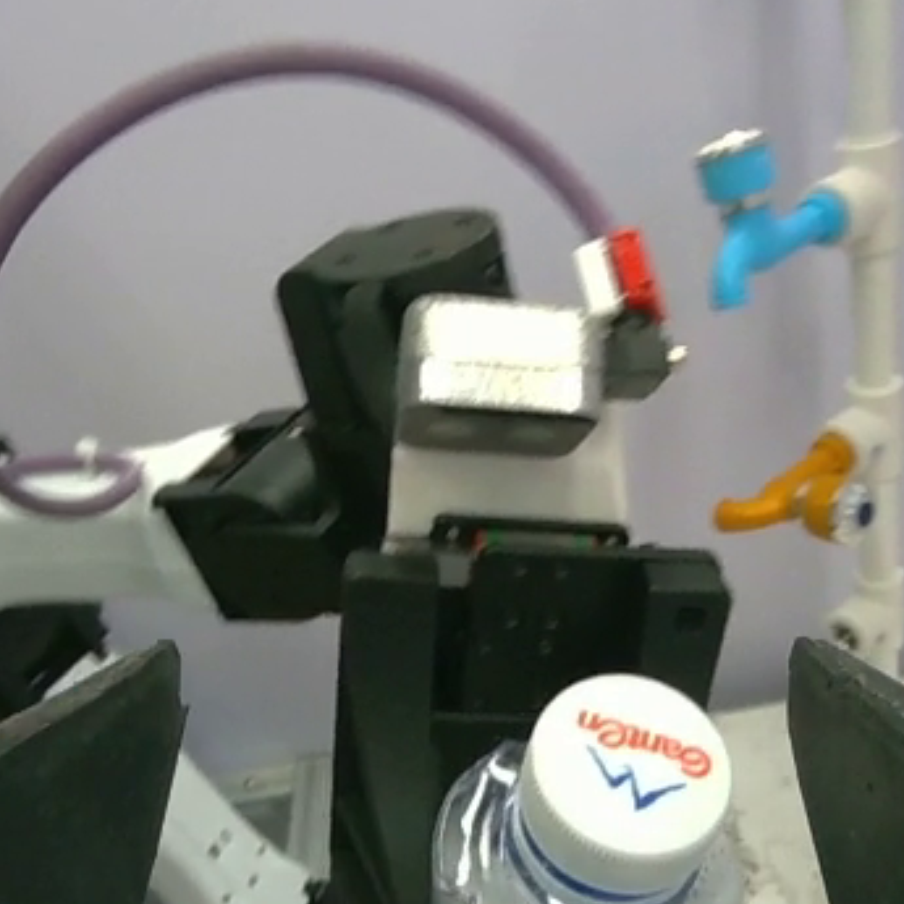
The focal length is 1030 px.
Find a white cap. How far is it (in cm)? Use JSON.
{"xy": [622, 797], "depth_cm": 15.0}
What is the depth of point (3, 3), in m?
0.594
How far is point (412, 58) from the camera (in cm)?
63.0
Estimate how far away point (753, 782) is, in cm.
81.8
